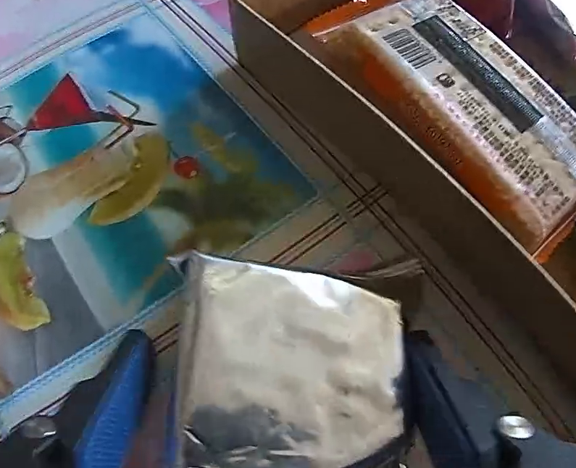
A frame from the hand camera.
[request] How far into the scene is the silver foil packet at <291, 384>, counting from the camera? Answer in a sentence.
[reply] The depth of the silver foil packet at <291, 384> is 3.8 inches.
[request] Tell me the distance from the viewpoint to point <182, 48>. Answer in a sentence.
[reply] Point <182, 48> sits 7.0 inches from the camera.
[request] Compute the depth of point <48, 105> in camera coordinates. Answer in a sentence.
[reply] Point <48, 105> sits 6.3 inches from the camera.
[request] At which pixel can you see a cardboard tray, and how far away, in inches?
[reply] <425, 174>, 4.7 inches
